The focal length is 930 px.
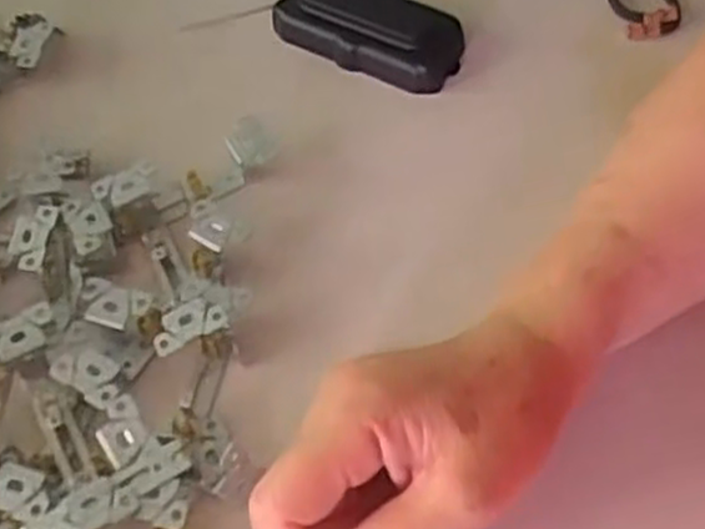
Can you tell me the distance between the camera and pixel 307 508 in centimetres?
32.6

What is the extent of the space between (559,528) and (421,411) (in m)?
0.086

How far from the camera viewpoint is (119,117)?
1.773 feet

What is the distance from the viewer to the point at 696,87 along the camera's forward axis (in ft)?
1.350

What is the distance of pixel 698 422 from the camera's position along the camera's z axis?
400 millimetres

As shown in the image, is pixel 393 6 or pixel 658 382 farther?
pixel 393 6

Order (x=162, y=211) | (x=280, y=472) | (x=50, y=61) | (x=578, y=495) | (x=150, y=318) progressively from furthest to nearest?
(x=50, y=61) → (x=162, y=211) → (x=150, y=318) → (x=578, y=495) → (x=280, y=472)

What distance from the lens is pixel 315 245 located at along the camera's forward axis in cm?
46.2

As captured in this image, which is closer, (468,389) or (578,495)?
(468,389)

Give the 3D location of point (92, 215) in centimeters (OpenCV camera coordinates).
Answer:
(-12.6, -2.5, 45.7)

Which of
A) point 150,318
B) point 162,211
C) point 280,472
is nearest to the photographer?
point 280,472

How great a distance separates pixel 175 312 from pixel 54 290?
0.076 m

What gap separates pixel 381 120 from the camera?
0.513 metres

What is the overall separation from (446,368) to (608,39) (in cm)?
25.9

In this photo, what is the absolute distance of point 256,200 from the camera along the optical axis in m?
0.471

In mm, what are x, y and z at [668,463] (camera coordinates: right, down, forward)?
(130, 81, 391)

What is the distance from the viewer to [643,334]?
408 mm

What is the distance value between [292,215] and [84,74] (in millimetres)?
165

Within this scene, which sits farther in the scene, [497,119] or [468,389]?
[497,119]

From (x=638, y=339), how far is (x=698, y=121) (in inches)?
3.91

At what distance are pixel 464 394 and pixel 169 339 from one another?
0.142m

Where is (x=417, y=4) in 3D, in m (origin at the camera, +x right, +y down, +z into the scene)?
(0.037, -0.149, 0.519)

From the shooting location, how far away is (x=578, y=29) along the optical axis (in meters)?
0.519
